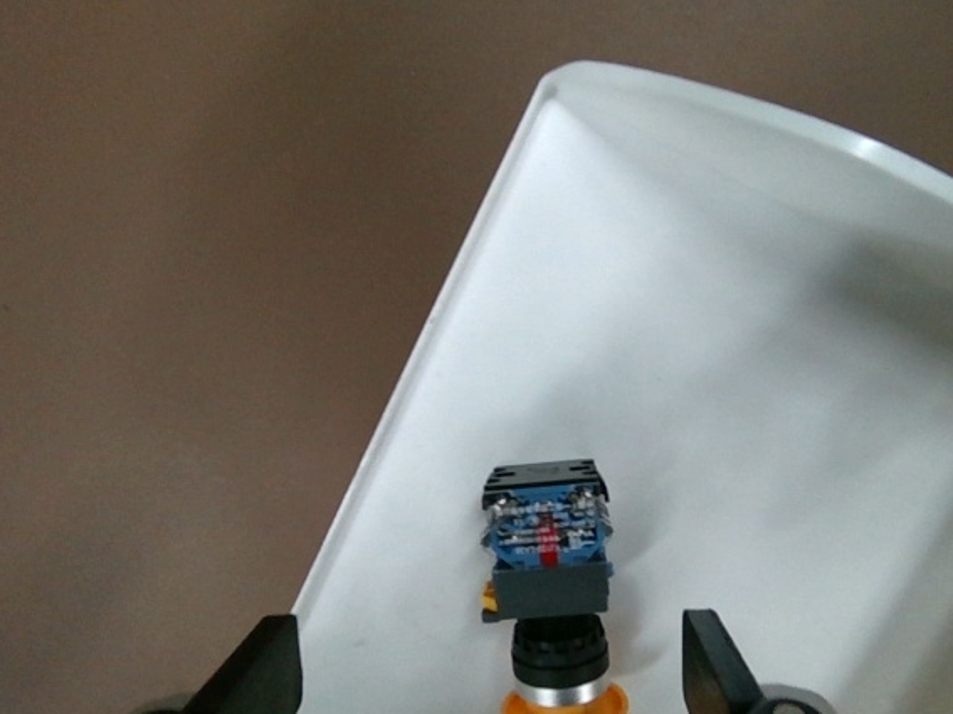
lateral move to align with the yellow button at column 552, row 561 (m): right: 0.017
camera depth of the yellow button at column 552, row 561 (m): 0.208
